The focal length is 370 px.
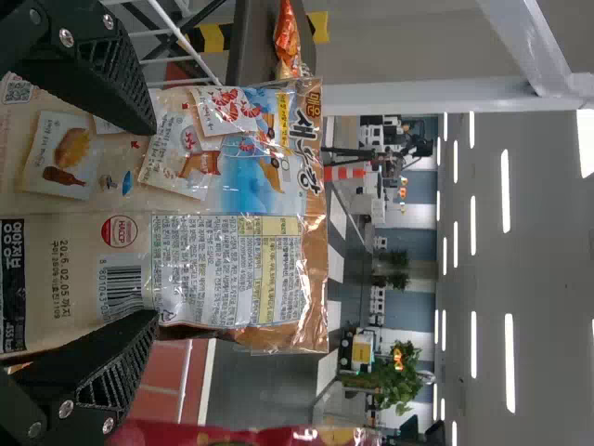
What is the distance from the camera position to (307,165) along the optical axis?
22.5 cm

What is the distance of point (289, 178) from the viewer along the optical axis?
0.216 m

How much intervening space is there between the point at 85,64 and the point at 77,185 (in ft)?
0.258

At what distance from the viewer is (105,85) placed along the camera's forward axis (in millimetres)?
119

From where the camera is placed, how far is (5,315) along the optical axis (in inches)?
6.37

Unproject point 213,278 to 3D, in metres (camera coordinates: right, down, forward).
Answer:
(-0.047, 0.030, 0.193)

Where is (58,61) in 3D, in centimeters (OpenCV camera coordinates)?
(-7.0, -4.6, 10.5)

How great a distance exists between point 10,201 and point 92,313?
0.206 ft

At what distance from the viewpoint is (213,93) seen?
18.8 cm

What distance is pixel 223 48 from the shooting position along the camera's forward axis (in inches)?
74.97

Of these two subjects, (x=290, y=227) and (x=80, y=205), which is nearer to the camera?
(x=80, y=205)

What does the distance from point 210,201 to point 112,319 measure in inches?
2.88

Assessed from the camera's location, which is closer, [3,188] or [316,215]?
[3,188]

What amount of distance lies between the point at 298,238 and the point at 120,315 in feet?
0.349

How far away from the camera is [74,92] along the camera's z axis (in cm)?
12.3

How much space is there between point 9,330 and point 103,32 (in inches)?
5.35

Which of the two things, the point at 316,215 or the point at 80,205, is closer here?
the point at 80,205

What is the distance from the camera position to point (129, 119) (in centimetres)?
14.3

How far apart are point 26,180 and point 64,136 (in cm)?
2.6

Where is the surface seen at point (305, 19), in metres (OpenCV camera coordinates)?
(0.019, -0.813, 1.461)

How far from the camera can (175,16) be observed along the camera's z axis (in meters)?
1.840
